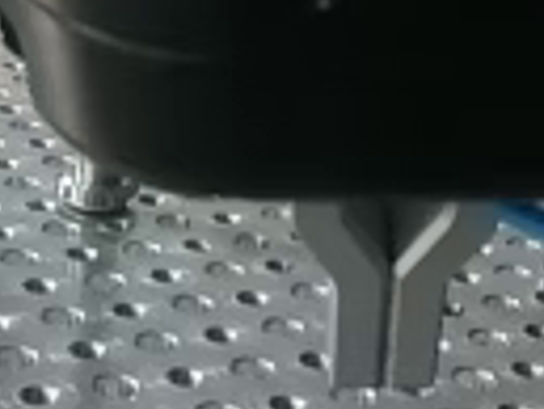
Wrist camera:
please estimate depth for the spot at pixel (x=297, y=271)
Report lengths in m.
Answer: It's roughly 0.288m from the lens.
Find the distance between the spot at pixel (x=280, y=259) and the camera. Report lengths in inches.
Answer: The camera is 11.6in from the spot at pixel (x=280, y=259).
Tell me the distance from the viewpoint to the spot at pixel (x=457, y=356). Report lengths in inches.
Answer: Somewhere near 10.2in.
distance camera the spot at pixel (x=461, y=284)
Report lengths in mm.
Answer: Roughly 294mm from the viewpoint.
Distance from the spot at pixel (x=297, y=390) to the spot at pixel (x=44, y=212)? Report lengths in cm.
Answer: It comes to 9.2cm.
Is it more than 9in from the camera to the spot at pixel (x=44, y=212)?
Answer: Yes
